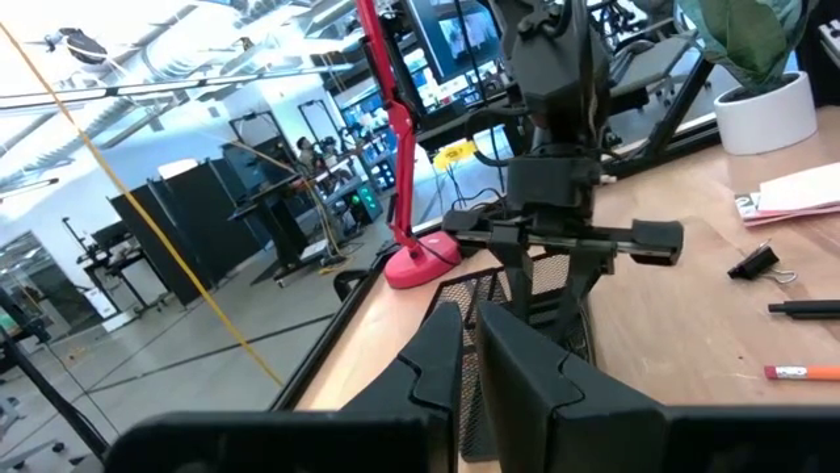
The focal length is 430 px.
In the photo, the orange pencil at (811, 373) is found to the right of the gripper.
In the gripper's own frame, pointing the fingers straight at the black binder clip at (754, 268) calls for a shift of 26.2 centimetres to the right and 8.4 centimetres down.
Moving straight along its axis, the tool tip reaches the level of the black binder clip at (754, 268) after 22.3 centimetres.
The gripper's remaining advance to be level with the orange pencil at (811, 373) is 11.3 centimetres.
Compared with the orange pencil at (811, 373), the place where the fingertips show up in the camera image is higher.
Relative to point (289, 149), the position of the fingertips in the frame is lower.
